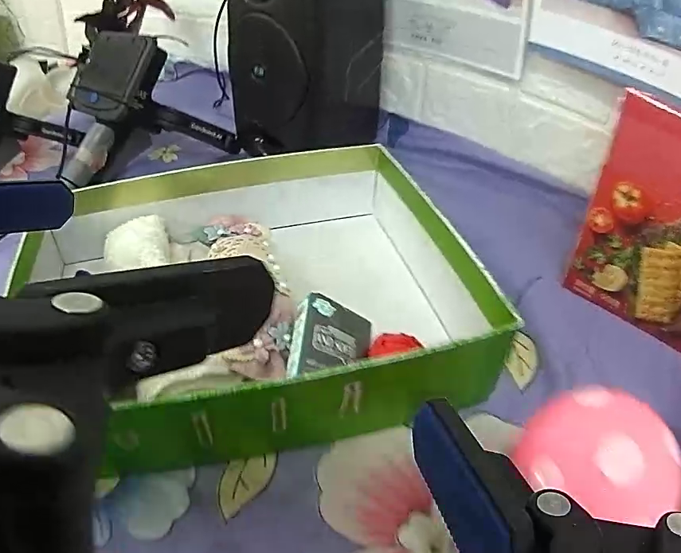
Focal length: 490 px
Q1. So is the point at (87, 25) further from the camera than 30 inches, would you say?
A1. no

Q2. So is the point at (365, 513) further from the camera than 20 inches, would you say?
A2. no

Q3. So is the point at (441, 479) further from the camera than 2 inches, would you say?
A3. yes

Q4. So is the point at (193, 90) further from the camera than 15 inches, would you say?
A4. yes

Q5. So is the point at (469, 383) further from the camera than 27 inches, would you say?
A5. no

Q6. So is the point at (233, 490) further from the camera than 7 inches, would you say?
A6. yes

